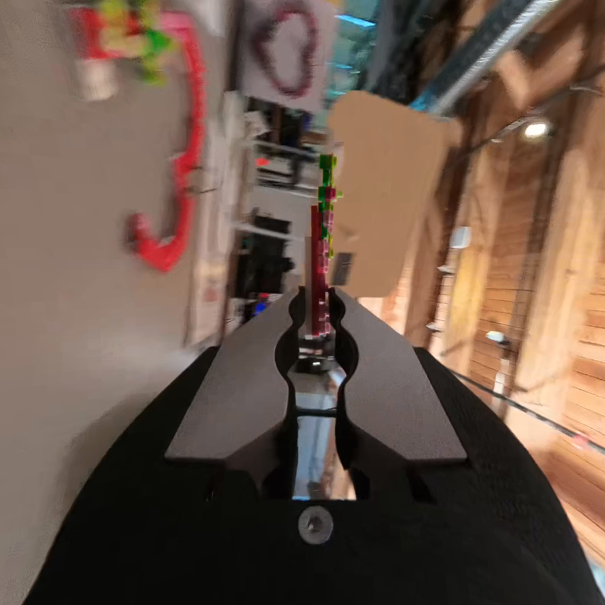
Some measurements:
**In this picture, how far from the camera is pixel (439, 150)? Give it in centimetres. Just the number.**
55

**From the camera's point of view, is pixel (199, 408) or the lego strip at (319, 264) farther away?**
lego strip at (319, 264)

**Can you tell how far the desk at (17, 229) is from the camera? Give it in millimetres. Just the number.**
119

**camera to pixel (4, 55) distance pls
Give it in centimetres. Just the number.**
11

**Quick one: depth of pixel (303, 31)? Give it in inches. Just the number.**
18

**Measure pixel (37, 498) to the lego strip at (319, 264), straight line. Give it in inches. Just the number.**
7

